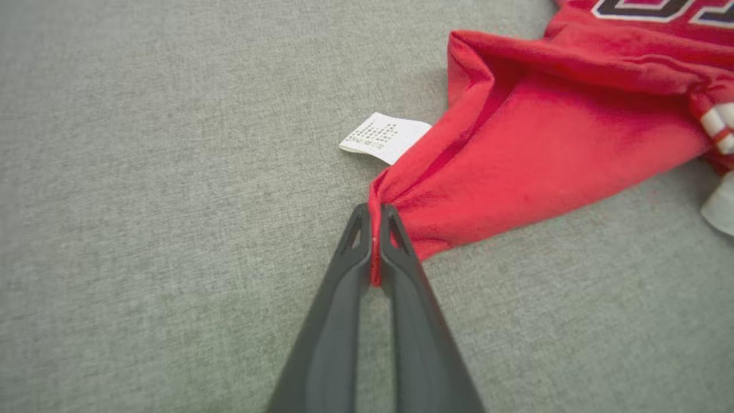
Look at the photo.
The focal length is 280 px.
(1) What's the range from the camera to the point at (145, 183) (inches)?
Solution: 4 inches from the camera.
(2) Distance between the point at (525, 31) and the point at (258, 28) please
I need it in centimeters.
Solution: That's roughly 17 centimeters.
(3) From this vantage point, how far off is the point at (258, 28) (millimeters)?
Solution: That's 160 millimeters.
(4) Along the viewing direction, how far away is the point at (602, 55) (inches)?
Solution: Maybe 5 inches.
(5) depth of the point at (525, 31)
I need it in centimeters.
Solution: Approximately 18 centimeters.
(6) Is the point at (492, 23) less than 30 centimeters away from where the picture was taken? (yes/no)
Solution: Yes
